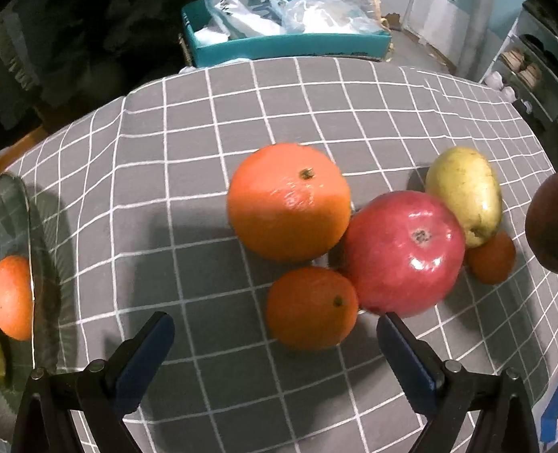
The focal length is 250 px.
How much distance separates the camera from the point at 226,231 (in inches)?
5.84

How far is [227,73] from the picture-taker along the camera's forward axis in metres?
0.188

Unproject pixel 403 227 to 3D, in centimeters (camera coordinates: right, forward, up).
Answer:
(5.8, 10.4, 0.0)

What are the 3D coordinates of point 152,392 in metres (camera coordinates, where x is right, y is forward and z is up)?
(-0.068, 0.097, -0.088)

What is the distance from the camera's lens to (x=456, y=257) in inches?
3.92

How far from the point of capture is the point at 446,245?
0.100 metres

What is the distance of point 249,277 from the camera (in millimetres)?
140

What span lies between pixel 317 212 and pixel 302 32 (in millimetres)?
388

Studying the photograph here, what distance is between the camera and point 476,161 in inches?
4.83

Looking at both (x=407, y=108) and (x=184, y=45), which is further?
(x=184, y=45)

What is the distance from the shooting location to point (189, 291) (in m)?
0.127

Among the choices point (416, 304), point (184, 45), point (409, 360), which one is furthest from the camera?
point (184, 45)

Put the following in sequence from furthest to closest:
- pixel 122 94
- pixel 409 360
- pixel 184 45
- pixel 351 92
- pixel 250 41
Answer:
pixel 122 94
pixel 184 45
pixel 250 41
pixel 351 92
pixel 409 360

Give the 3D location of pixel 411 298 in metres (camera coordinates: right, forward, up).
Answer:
(0.064, 0.103, -0.034)

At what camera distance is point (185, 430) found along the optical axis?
0.300ft

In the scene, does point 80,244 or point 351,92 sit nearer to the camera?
point 80,244

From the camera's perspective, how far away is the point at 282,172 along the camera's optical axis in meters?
0.111

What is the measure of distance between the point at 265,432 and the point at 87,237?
168mm

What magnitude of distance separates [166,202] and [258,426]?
0.480 feet

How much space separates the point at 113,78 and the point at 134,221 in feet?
1.820

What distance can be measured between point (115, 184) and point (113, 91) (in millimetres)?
567

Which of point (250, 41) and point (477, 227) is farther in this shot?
point (250, 41)

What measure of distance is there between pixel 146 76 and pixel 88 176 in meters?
0.618
